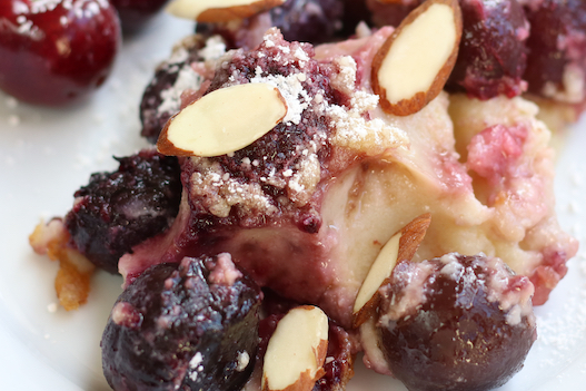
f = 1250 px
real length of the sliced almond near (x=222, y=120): 18 millimetres
